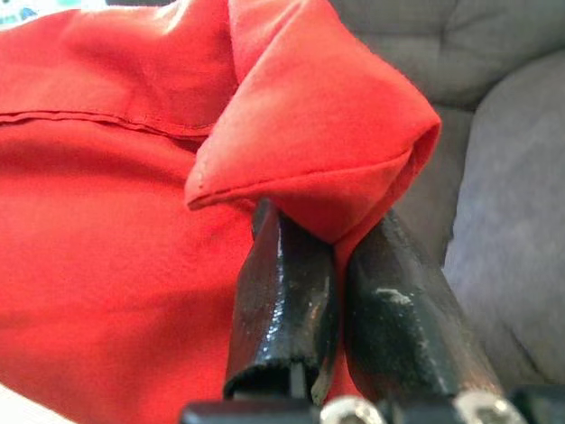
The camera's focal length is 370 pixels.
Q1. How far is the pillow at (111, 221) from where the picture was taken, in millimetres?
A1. ~99 millimetres.

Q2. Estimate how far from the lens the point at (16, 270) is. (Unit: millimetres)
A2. ~94 millimetres.

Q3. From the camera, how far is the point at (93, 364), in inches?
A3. ~3 inches.

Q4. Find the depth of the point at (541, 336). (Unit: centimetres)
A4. ~27 centimetres.

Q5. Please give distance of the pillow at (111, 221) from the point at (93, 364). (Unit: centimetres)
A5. ~4 centimetres.

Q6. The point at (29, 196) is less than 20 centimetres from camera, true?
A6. Yes.

